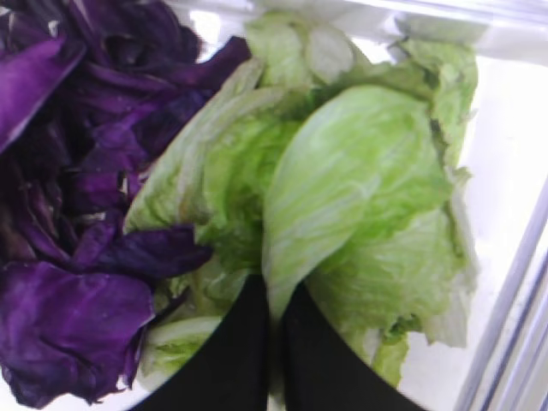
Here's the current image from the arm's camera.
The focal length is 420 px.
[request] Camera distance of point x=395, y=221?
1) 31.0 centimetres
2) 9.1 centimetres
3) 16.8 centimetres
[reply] 2)
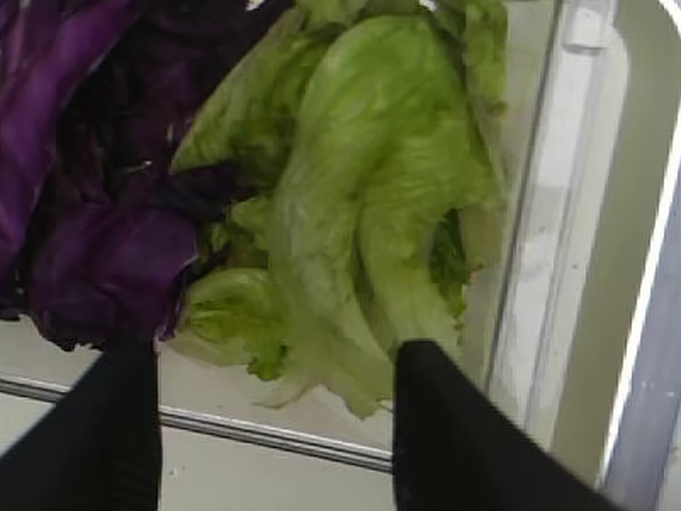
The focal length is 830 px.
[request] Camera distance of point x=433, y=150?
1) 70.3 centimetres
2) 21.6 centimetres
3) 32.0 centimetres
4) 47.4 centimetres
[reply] 2)
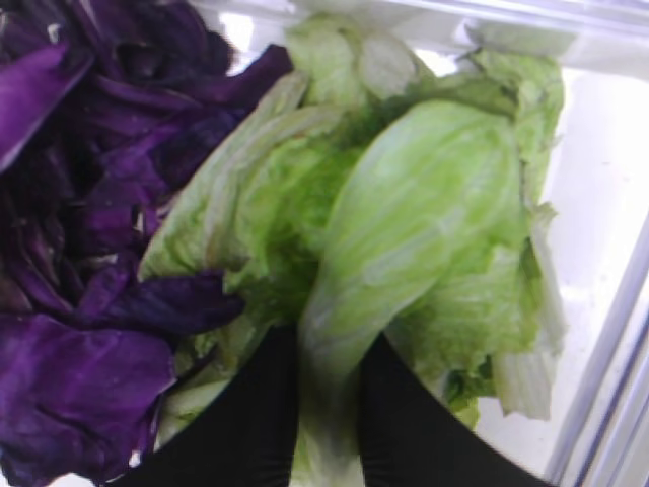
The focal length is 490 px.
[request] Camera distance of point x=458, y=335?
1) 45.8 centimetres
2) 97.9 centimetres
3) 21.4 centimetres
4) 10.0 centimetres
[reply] 4)
